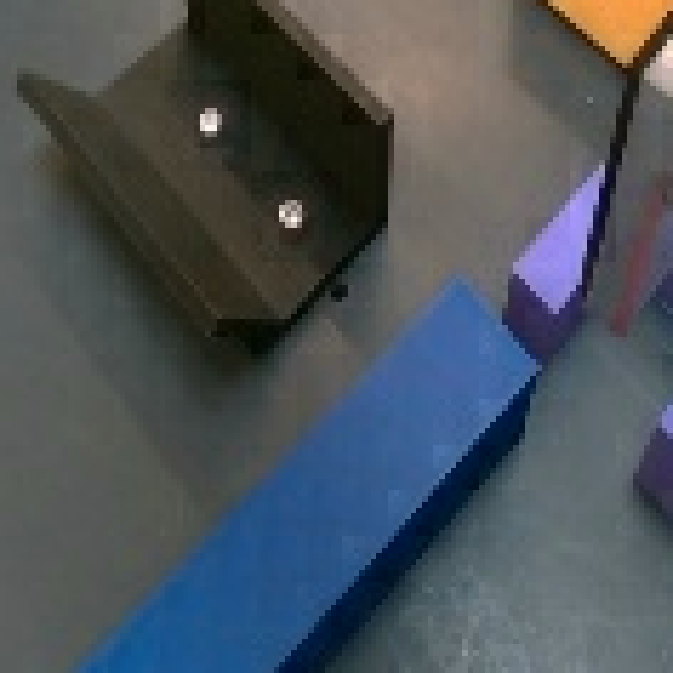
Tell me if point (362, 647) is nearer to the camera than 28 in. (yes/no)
Yes.
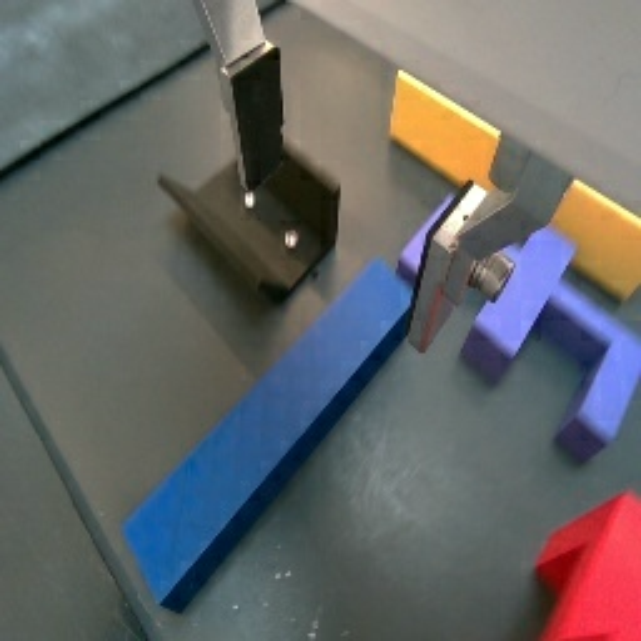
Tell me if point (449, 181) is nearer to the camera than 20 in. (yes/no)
Yes.
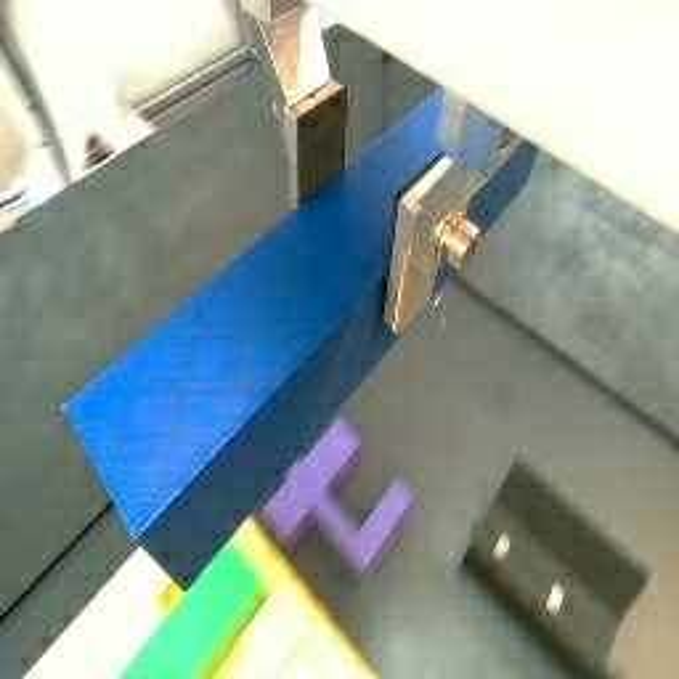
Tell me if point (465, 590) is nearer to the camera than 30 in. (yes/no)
Yes.
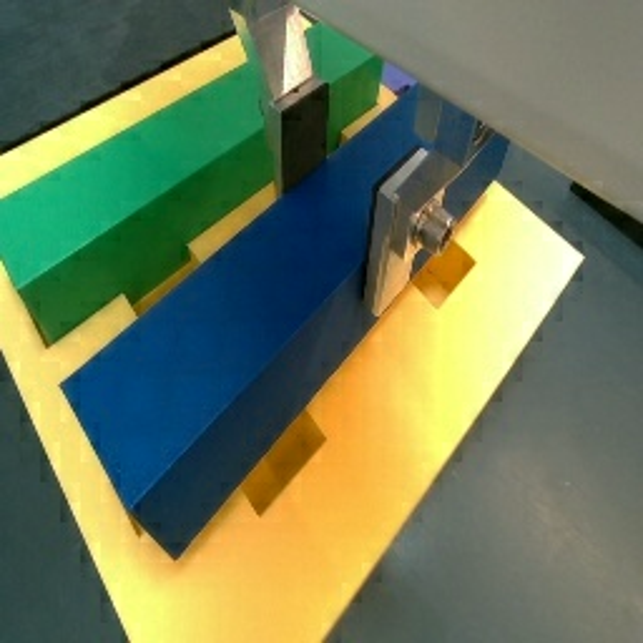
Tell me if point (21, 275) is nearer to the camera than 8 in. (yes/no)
Yes.
